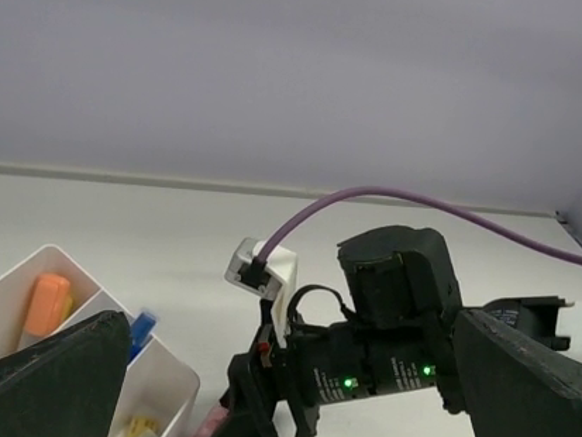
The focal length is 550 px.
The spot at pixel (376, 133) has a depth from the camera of 32.2 inches.
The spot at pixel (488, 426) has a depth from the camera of 4.7 inches.
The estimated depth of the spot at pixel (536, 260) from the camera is 33.5 inches.
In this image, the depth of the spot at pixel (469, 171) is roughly 35.9 inches.
